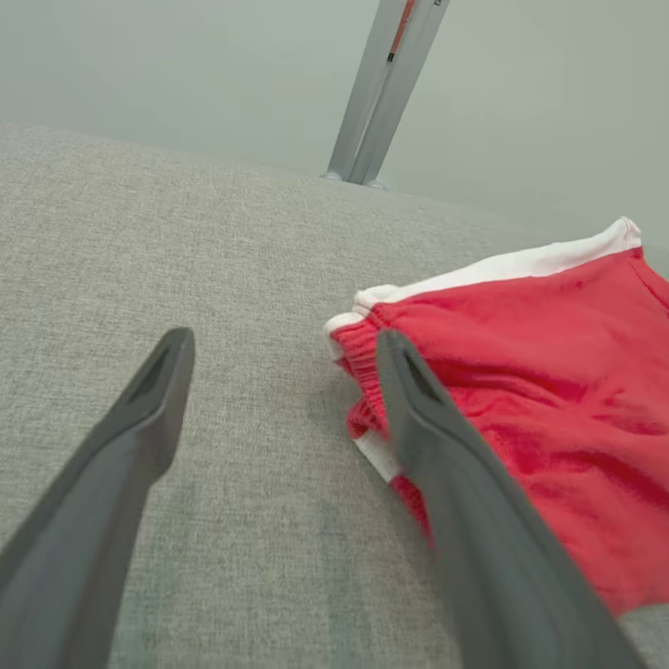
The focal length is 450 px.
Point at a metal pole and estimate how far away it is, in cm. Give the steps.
Pixel: (392, 86)
Edges: (355, 78), (410, 96)
Apparent size = √((410 − 355)² + (96 − 78)²) = 58 px
True size ≈ 7.7 cm
Distance = focal length × true size ÷ apparent size = 450 × 7.7 ÷ 58 = 59.7 cm
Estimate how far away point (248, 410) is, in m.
0.169
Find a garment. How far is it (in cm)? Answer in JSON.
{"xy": [588, 419], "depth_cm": 15.4}
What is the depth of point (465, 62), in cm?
55.9
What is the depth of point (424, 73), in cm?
56.9
